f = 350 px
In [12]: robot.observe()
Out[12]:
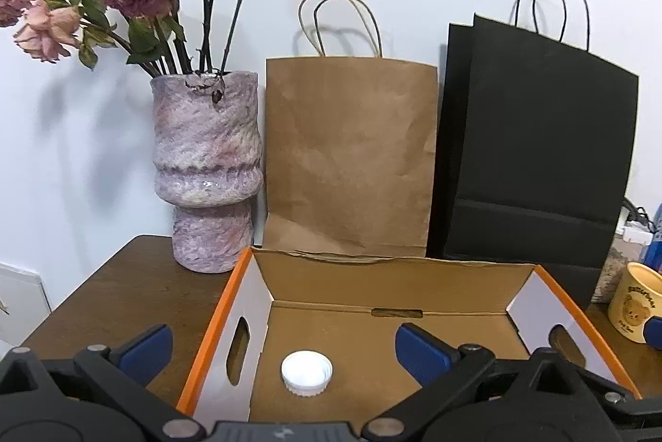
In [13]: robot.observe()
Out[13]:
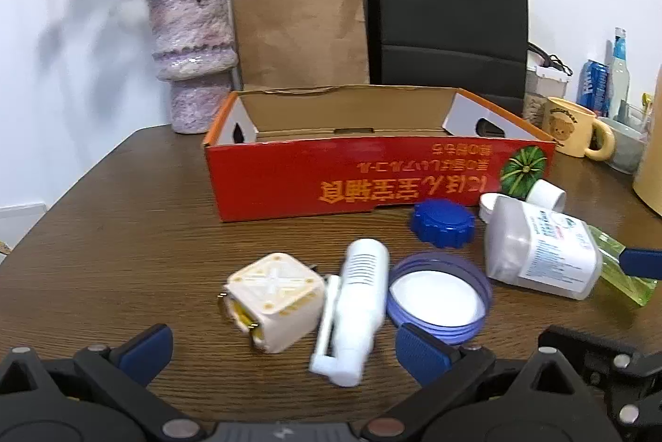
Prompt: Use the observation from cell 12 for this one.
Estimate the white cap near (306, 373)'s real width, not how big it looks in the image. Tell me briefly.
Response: From the image, the width of the white cap near (306, 373) is estimated at 1.7 inches.

